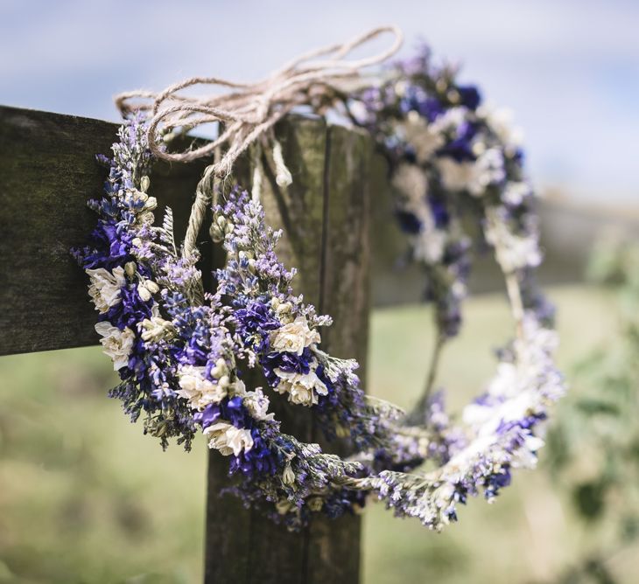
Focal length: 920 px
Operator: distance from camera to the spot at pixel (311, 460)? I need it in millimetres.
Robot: 359
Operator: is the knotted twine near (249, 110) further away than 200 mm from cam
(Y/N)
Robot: Y
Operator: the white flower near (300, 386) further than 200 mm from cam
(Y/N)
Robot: Y
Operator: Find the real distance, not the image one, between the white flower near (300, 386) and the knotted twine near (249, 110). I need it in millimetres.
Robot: 132
